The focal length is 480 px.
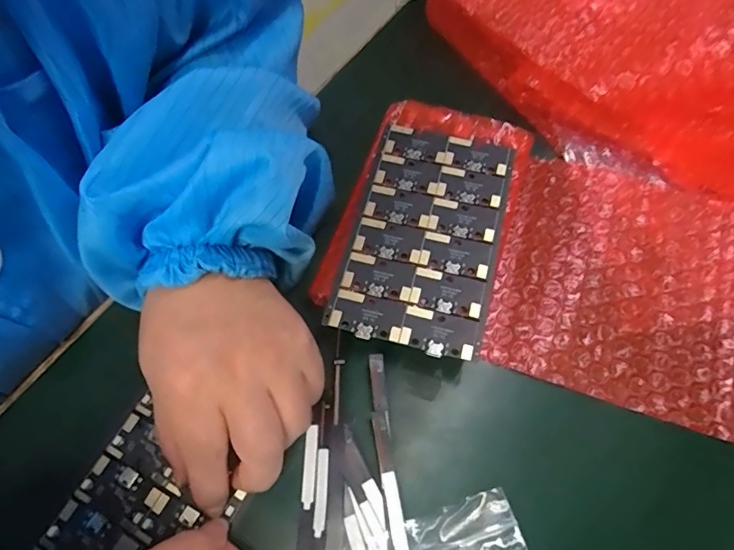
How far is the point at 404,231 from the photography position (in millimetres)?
261

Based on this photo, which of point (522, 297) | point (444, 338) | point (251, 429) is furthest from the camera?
point (522, 297)

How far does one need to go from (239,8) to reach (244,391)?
17.8 cm

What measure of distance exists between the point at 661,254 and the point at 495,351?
11.6 cm

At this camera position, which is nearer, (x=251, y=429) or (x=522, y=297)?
(x=251, y=429)

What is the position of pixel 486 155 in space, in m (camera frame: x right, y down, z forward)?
(0.071, -0.071, 0.281)

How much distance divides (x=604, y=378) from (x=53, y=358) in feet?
0.969

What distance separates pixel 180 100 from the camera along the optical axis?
21.7 cm

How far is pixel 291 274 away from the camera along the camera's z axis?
26.1cm

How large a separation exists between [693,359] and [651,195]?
0.099 m

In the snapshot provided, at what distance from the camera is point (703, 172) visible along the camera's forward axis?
0.951 feet

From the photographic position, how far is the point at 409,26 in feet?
1.194

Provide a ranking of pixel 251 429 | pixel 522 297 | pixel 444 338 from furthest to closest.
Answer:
pixel 522 297 → pixel 444 338 → pixel 251 429

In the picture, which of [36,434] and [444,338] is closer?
[444,338]

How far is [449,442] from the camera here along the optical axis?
24.3cm

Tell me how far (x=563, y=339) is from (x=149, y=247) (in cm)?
21.6

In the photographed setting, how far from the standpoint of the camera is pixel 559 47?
0.306 m

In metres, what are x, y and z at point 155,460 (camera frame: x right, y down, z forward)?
(-0.104, 0.091, 0.234)

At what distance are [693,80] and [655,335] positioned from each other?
0.502ft

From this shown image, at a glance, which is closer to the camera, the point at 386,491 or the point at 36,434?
the point at 386,491

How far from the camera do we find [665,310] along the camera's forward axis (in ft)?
0.864

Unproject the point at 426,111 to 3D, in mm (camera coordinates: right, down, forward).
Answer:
(37, -102, 298)

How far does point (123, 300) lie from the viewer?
247 mm
